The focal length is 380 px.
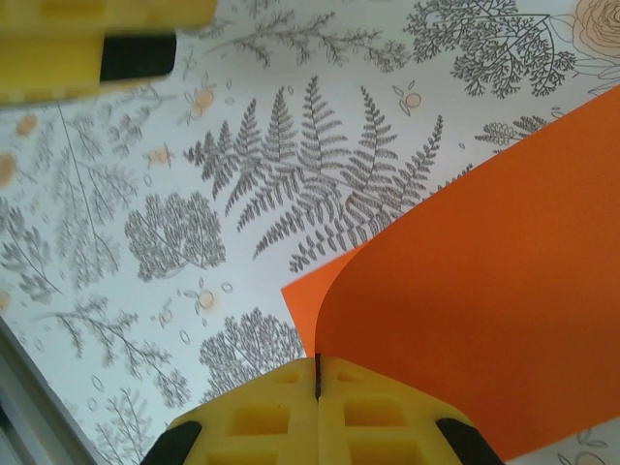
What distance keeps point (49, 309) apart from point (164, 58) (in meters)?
0.20

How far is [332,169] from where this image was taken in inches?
7.44

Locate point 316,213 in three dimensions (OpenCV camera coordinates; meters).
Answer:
(0.002, -0.009, 0.187)

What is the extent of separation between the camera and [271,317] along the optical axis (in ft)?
0.60

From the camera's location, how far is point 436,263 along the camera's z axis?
15.5cm

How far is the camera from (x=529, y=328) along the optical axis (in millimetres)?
137

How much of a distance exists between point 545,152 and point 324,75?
115 millimetres

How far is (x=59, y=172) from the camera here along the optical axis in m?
0.27

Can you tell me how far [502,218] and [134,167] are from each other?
0.698 feet

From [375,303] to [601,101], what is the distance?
0.12 m

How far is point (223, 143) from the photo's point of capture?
0.22 metres

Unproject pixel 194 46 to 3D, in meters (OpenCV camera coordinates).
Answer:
(-0.078, -0.122, 0.245)

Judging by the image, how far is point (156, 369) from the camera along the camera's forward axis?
200 millimetres

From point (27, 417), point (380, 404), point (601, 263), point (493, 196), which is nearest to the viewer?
point (380, 404)

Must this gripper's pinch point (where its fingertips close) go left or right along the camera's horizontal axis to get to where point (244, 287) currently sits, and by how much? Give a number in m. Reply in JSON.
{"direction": "left", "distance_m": 0.036}

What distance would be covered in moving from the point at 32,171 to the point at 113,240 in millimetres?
109

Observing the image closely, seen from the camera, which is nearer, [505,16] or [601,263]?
[601,263]

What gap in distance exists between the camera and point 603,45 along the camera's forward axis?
15.7cm

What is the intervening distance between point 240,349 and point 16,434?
161mm

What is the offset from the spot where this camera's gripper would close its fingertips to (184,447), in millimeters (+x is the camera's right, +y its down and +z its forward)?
(-20, -4, -38)

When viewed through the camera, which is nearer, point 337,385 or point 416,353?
point 337,385

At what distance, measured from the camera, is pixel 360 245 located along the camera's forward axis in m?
0.17

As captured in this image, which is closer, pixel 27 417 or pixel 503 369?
pixel 503 369

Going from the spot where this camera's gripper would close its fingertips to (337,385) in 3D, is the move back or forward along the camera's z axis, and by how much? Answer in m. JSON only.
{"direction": "back", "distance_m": 0.018}

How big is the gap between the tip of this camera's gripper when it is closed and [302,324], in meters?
0.08

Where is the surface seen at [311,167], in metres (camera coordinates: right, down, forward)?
(-0.001, -0.033, 0.194)

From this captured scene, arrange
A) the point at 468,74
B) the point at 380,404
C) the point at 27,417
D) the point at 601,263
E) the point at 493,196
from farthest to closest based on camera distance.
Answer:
the point at 27,417 → the point at 468,74 → the point at 493,196 → the point at 601,263 → the point at 380,404
